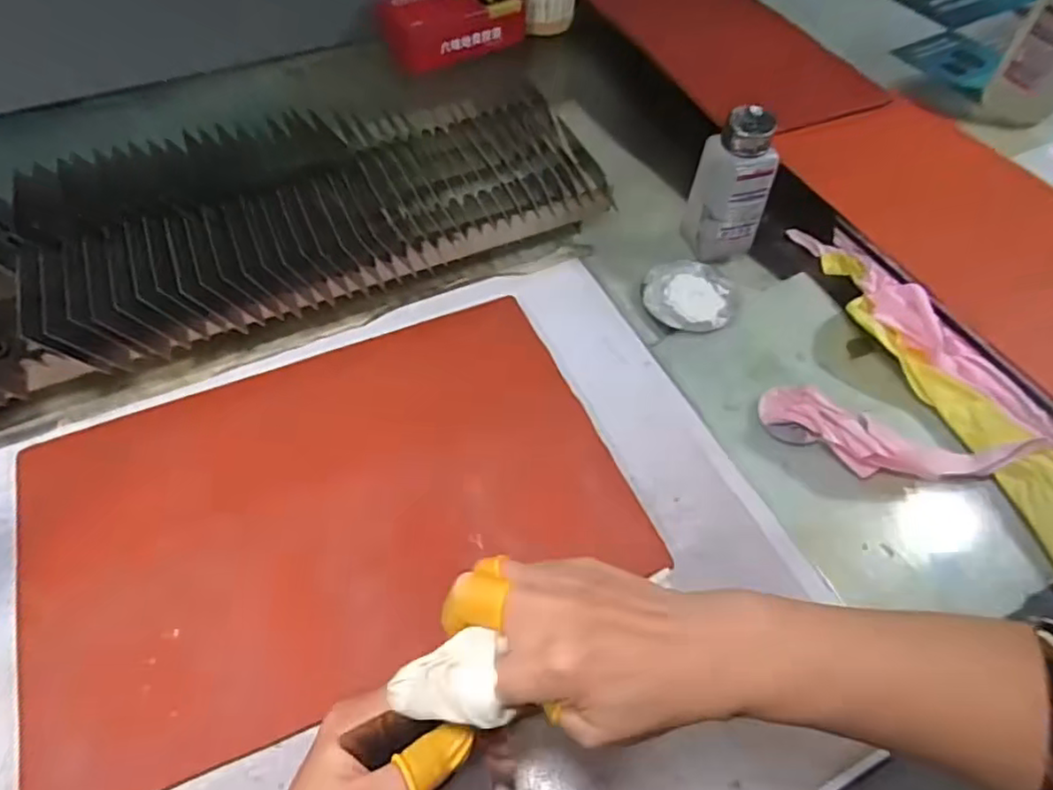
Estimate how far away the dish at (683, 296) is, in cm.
56.2
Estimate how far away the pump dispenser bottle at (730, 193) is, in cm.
54.9
